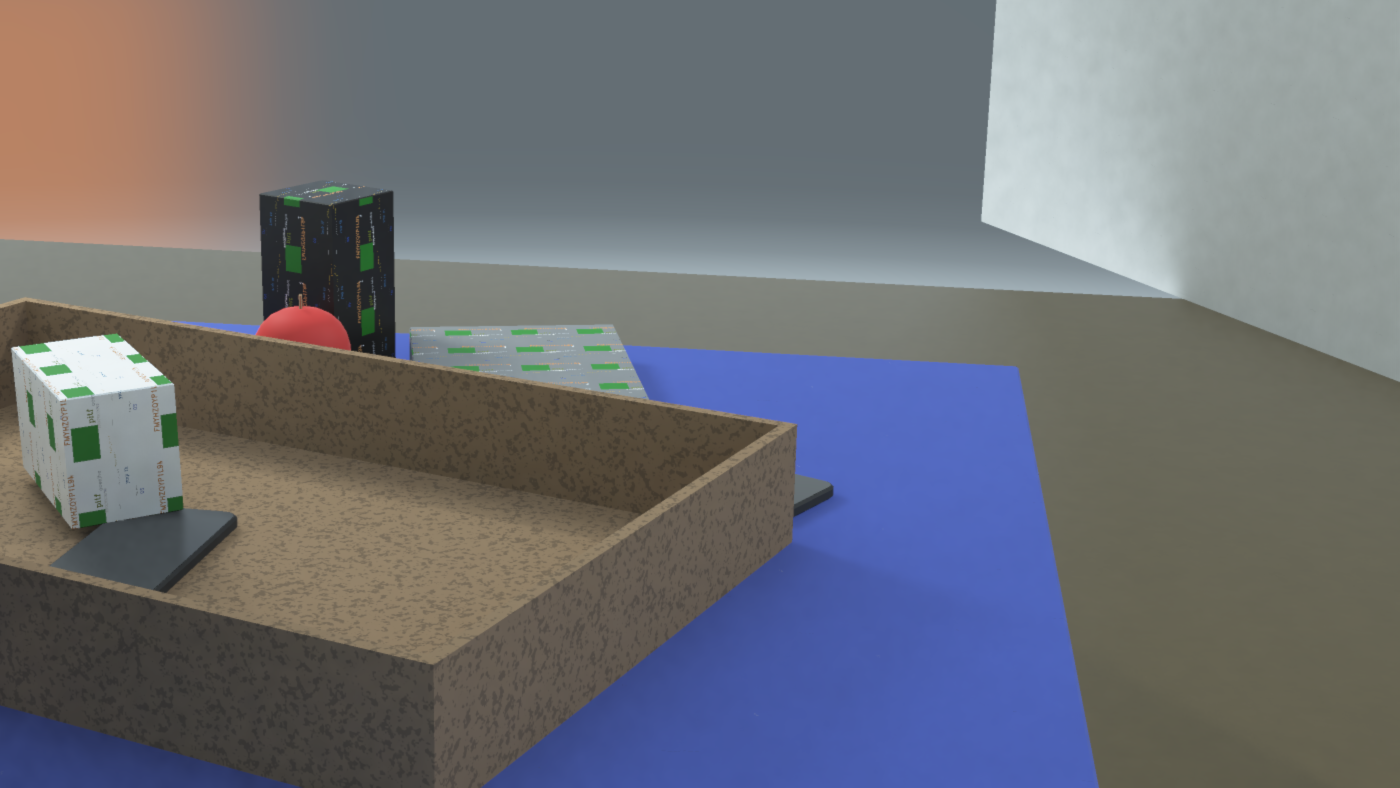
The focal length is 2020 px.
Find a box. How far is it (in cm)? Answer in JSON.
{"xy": [332, 257], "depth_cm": 149.4}
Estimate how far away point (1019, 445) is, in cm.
142.6
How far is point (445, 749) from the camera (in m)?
0.877
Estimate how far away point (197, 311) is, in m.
5.276
